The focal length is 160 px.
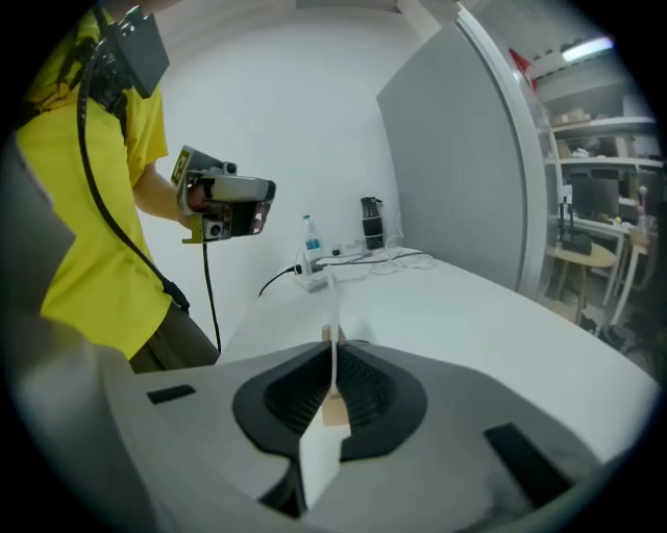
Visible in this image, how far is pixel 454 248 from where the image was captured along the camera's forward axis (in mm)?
447

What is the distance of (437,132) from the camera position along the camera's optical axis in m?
0.35

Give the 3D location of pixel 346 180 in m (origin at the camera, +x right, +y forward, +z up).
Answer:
(0.053, 0.699, 0.400)

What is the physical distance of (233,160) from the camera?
23.91 inches

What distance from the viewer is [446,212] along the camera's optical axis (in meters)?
0.44

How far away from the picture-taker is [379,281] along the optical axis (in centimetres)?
42.6

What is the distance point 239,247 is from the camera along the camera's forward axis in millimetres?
725

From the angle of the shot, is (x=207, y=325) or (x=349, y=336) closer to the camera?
(x=349, y=336)

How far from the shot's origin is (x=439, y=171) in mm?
409

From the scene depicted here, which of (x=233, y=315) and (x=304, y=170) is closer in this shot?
(x=304, y=170)

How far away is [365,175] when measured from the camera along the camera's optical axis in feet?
2.29

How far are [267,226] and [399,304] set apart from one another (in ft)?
2.21

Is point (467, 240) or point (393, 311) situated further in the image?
point (467, 240)

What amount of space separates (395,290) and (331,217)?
50.4 cm

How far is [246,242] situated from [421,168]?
0.83 metres

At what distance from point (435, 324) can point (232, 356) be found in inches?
15.08

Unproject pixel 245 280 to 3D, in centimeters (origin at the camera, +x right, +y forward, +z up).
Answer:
(-48.2, 77.5, -8.8)
